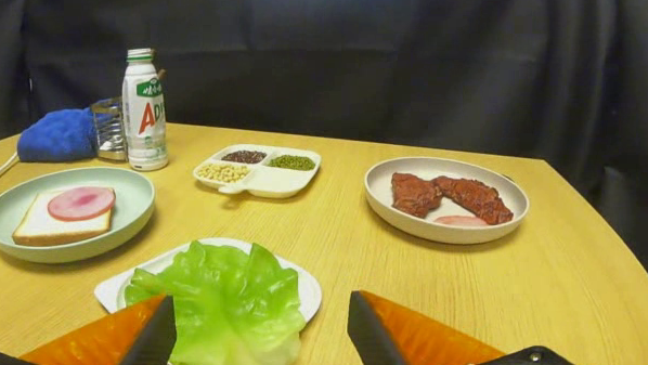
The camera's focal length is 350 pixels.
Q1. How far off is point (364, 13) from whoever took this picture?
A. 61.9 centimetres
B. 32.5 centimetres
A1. A.

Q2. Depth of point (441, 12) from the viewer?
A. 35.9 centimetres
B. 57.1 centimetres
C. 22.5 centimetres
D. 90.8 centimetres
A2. B.

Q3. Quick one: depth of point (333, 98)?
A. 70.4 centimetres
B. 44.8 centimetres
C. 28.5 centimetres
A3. A.

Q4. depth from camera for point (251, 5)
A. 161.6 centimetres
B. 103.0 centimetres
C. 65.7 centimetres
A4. C.

